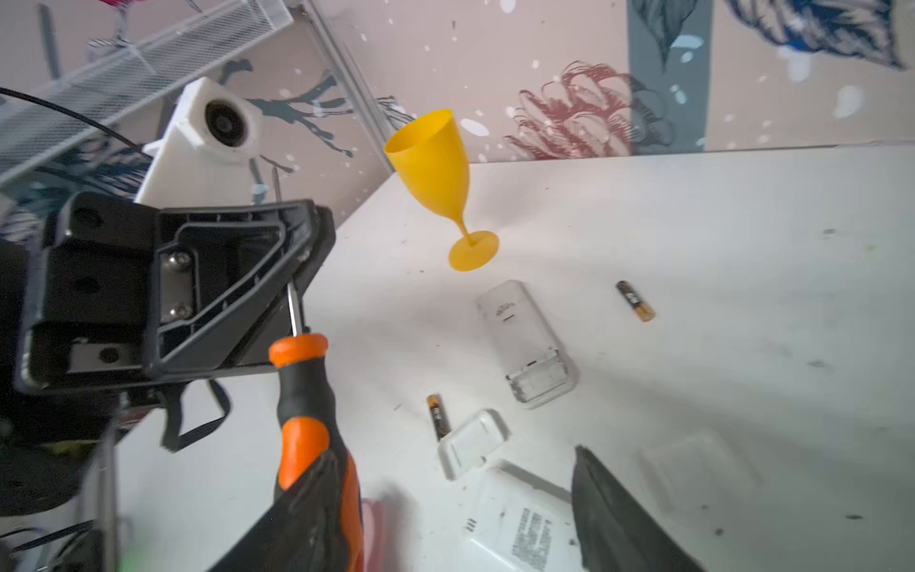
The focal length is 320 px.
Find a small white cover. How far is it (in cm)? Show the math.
Position in the image: (473, 441)
Edges: (443, 466), (502, 421)
Apparent size = sqrt((502 - 443)^2 + (466 - 421)^2) = 74 px
Real size: about 6.1 cm
Depth = focal length * real size / apparent size = 320 * 6.1 / 74 = 26.4 cm
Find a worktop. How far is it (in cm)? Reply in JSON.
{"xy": [742, 223], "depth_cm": 30.3}
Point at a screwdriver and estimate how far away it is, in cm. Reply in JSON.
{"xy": [301, 396], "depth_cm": 10.9}
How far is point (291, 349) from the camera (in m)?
0.114
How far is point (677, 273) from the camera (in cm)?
29.9
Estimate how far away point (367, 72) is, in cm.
69.2
